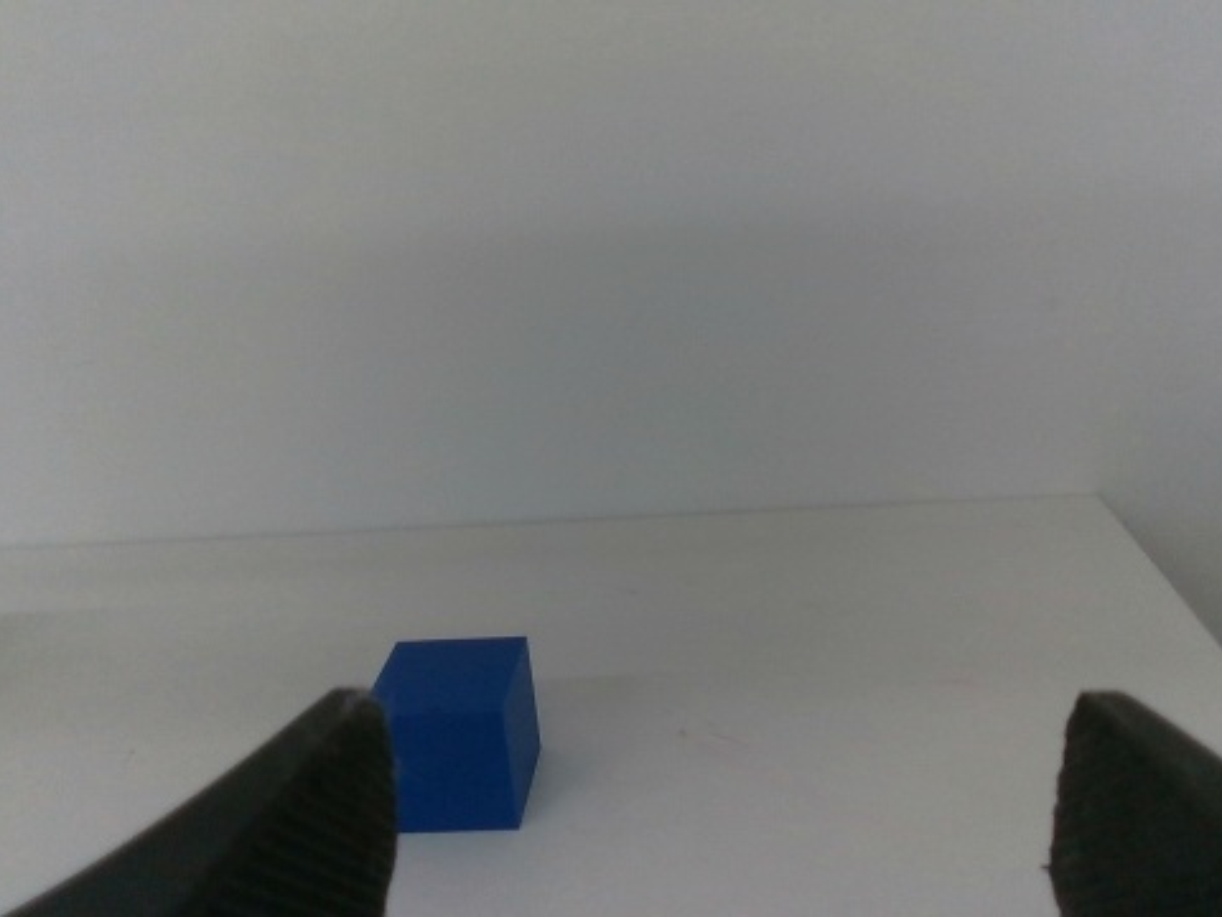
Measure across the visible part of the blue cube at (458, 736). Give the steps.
Actual size ≈ 6.8 cm
Edges: (452, 641), (464, 831)
Size in the image = √((464 − 452)² + (831 − 641)²) = 190 px
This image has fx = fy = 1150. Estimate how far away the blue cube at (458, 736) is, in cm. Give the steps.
Depth = focal length × actual size / size in the image = 1150 × 6.8 / 190 = 41.2 cm
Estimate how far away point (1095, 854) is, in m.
0.109
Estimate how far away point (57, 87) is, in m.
0.606
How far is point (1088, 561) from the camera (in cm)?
58.4
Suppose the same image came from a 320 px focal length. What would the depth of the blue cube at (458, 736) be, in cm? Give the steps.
Depth = focal length × actual size / size in the image = 320 × 6.8 / 190 = 11.5 cm
